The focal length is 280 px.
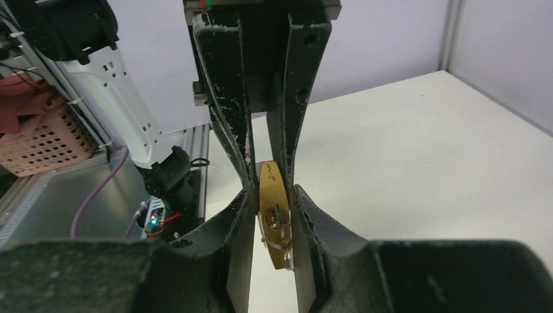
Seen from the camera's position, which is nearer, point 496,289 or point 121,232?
point 496,289

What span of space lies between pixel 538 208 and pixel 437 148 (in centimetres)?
19.0

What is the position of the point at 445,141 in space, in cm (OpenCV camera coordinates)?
(36.1, -3.5, 59.5)

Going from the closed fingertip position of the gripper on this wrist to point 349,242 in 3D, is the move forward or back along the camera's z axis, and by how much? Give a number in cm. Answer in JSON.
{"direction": "back", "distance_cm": 7.6}

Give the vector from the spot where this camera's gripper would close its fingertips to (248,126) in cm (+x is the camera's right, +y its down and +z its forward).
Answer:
(-1.4, -3.5, 1.3)

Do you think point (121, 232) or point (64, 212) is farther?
point (64, 212)

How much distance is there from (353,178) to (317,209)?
1.592 ft

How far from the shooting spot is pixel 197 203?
599 millimetres

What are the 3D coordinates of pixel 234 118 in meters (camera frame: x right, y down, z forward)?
(-0.023, -0.022, 0.159)

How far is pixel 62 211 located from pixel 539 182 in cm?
98.9

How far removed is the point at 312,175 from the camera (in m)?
0.598

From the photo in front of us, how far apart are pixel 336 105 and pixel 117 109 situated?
548 millimetres

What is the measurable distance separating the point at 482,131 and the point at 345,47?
15.44 inches

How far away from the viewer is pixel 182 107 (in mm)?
811

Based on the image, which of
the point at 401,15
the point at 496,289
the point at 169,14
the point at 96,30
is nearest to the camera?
the point at 496,289

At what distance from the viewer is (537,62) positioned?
57.1 centimetres

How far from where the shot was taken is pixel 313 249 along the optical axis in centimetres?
6.8

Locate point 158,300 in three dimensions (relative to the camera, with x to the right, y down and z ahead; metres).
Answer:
(-0.015, 0.018, 0.036)

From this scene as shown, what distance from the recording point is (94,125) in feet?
2.531

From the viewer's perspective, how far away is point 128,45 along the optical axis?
682 millimetres

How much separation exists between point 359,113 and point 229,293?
71.7 centimetres

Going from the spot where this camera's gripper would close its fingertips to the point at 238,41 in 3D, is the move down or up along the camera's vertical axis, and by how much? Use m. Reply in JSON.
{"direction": "up", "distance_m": 0.071}

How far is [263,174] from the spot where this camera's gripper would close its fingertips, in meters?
0.027

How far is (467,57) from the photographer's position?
0.750 metres

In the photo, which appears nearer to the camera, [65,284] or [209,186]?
[65,284]

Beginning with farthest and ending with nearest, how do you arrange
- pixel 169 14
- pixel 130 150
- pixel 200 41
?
pixel 169 14 → pixel 130 150 → pixel 200 41

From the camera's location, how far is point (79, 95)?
0.727m
